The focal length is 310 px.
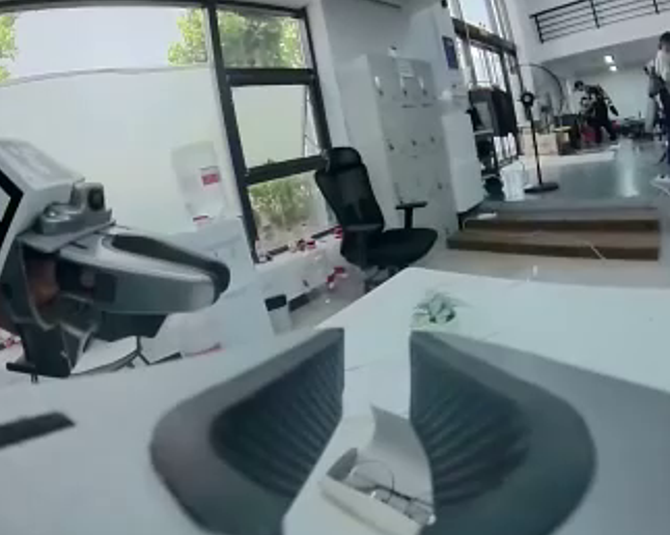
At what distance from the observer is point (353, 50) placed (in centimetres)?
238.7

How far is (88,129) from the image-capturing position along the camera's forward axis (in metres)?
1.718

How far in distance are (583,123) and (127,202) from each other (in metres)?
5.857

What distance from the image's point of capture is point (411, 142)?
7.818 ft

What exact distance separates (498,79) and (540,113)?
0.860 meters

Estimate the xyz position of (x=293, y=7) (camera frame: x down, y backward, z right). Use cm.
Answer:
(-233.7, -221.9, -46.4)

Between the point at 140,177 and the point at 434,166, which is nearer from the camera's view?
the point at 140,177

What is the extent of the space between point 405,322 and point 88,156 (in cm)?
229.8

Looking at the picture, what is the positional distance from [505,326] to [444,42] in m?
4.058

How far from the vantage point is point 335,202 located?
2015 mm

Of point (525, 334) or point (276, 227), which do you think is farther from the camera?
point (276, 227)

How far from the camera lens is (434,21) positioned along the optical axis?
294.5 cm

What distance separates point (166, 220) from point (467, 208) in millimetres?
2728

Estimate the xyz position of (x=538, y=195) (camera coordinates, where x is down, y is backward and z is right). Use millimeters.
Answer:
(-649, -2765, 2104)

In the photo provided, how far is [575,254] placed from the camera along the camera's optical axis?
77.11 inches

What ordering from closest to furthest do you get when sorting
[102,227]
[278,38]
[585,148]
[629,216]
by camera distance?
1. [102,227]
2. [629,216]
3. [278,38]
4. [585,148]

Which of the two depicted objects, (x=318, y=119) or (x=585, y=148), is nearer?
(x=318, y=119)

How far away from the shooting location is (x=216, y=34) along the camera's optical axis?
191.1 cm

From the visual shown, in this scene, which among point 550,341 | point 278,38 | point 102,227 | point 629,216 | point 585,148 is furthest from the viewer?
point 585,148

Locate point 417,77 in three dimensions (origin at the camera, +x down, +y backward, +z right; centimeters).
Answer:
(-165.1, -232.3, 71.6)

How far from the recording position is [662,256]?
1.498 metres

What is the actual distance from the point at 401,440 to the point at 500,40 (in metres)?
5.070

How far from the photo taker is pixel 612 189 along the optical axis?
2301mm
